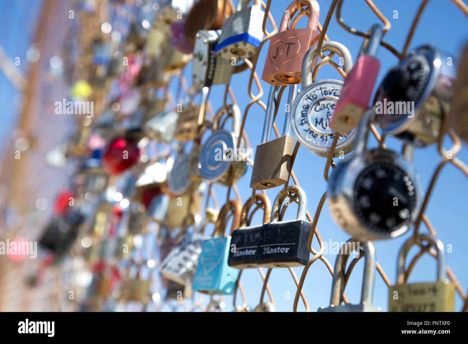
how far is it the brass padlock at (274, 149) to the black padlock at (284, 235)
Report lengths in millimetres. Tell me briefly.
Roughly 72 millimetres.
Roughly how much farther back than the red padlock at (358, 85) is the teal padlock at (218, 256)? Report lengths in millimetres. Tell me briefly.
by 171 millimetres
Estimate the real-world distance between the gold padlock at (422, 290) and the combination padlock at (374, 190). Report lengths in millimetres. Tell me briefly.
Roughly 63 millimetres in a straight line.
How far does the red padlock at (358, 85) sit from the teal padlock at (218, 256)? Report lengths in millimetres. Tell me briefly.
~223 millimetres
